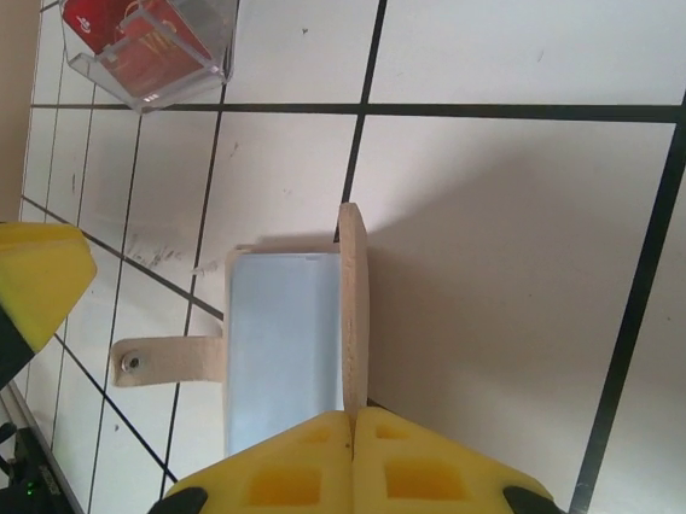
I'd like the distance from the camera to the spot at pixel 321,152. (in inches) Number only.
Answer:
7.3
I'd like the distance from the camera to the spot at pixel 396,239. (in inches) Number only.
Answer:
6.2
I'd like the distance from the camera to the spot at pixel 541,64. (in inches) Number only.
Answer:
5.0
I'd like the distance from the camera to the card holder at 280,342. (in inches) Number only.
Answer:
7.0
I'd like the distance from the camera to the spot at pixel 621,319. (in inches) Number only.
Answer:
4.4
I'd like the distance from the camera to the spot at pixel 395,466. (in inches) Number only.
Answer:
2.8
